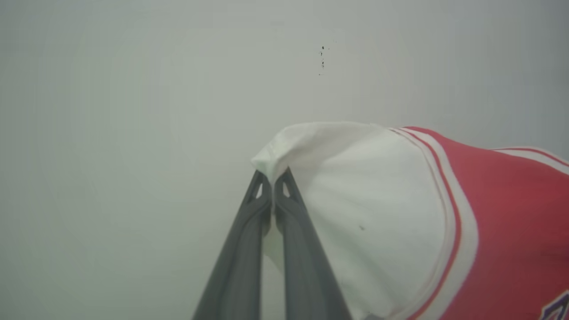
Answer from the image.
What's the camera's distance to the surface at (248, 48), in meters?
0.410
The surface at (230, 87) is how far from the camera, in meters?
0.417
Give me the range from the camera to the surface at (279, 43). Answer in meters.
0.421
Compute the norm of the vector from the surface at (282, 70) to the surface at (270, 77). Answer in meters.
0.028
